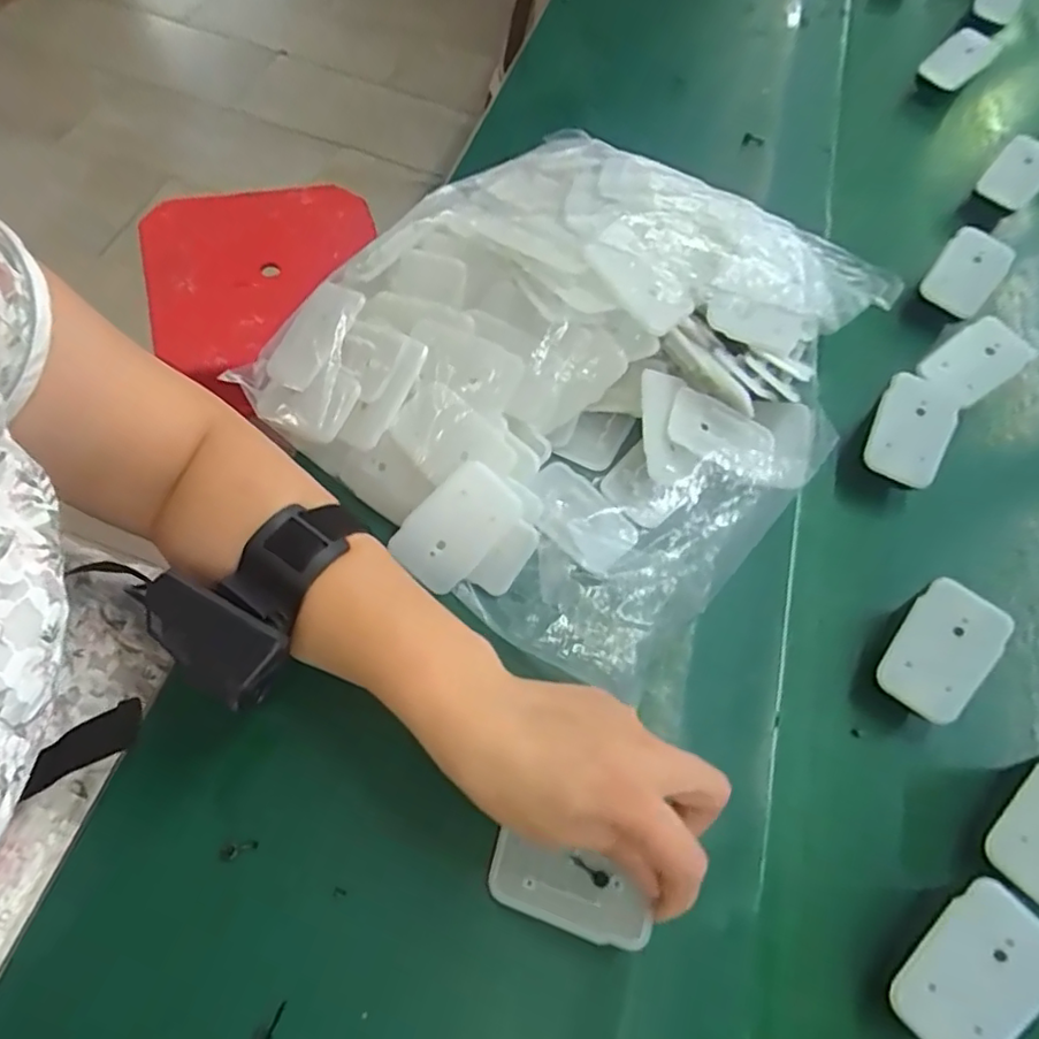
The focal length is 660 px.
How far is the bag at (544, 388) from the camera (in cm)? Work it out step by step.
Edge pixels: (737, 194), (427, 590)
Actual size ≈ 31.0 cm
Size in the image = √((737 - 427)² + (590 - 194)²) = 503 px
Distance from the camera = focal length × actual size / size in the image = 660 × 31.0 / 503 = 40.7 cm
